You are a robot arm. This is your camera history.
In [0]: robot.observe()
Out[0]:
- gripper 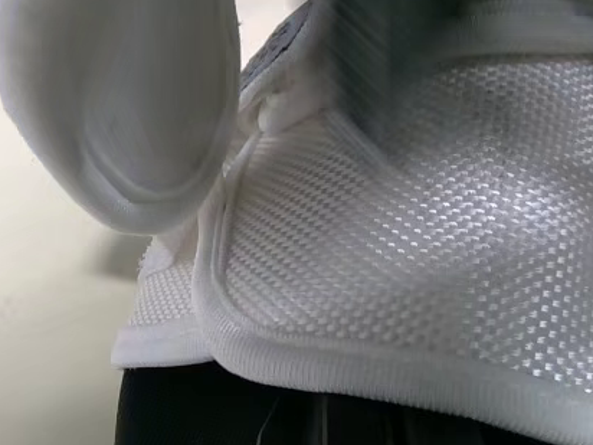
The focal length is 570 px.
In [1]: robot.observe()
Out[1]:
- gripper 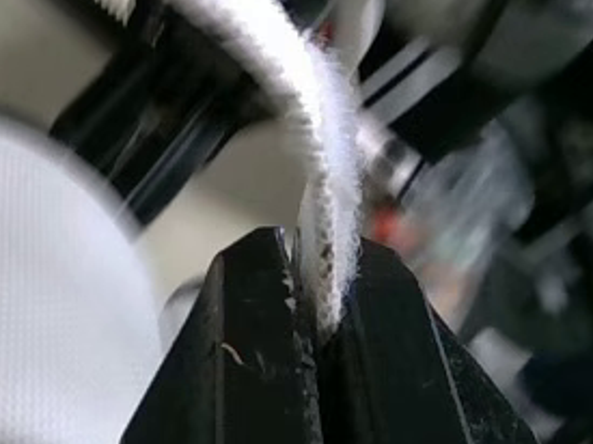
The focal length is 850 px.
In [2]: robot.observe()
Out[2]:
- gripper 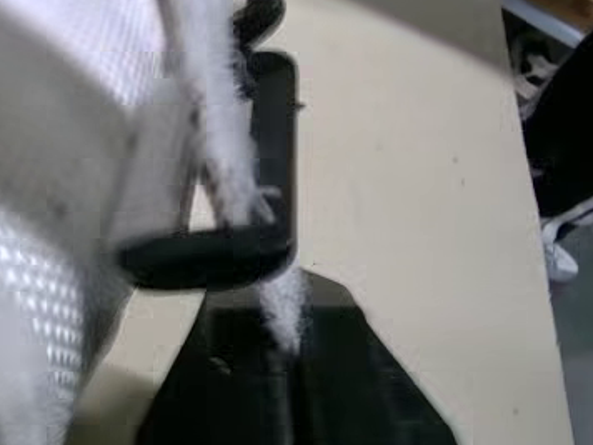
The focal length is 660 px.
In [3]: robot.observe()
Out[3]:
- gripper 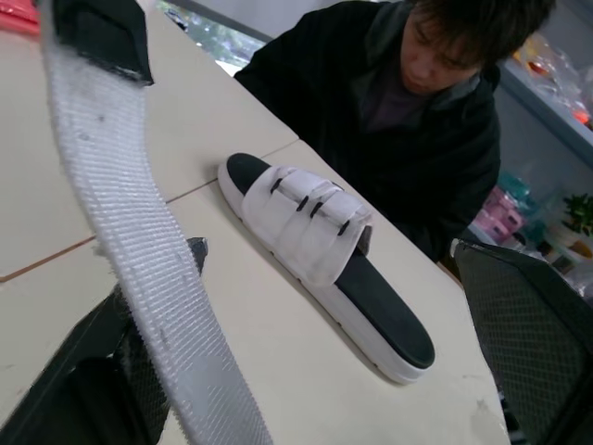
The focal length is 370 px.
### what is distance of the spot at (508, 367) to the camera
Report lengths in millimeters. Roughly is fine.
75 mm or so.

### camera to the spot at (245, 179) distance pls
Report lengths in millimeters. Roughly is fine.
It's 327 mm away.

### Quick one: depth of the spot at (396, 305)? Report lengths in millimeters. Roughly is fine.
About 346 mm.

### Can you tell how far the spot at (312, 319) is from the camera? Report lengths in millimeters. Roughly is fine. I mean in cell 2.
That's 72 mm.

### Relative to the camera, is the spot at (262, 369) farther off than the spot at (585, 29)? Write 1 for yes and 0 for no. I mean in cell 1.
0

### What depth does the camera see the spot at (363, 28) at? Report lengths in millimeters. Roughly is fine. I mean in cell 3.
I'd estimate 736 mm.

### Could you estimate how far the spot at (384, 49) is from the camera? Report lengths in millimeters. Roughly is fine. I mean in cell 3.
It's 735 mm away.

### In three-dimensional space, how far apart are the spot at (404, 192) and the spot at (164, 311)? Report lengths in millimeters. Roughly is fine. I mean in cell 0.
Straight line: 42 mm.

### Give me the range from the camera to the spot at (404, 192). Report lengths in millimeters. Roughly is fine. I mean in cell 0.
Depth: 72 mm.

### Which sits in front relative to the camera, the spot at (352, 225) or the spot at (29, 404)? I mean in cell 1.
The spot at (352, 225) is nearer.

